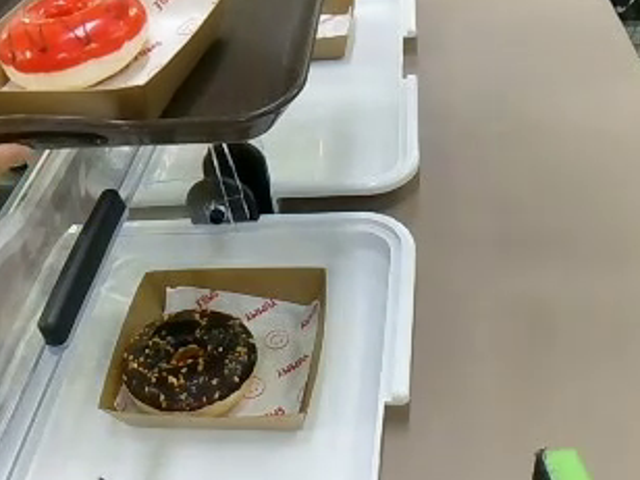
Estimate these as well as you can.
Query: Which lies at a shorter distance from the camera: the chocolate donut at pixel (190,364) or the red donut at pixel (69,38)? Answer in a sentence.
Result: It's the red donut.
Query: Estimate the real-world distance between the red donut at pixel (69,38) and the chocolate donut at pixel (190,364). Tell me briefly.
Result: About 22.8 cm apart.
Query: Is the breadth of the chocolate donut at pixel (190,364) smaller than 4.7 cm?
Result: no
